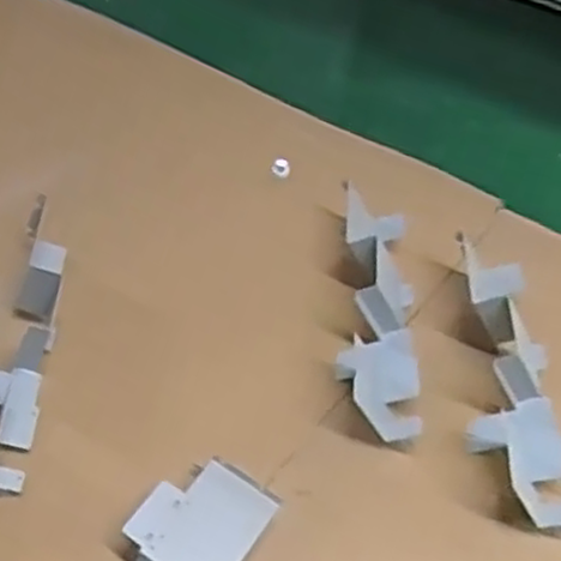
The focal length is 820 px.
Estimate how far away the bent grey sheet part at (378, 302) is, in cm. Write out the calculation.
Edges: (362, 198), (380, 438)
True size ≈ 25.4 cm
Apparent size = √((380 - 362)² + (438 - 198)²) = 241 px
Depth = focal length · true size / apparent size = 820 · 25.4 / 241 = 86.4 cm
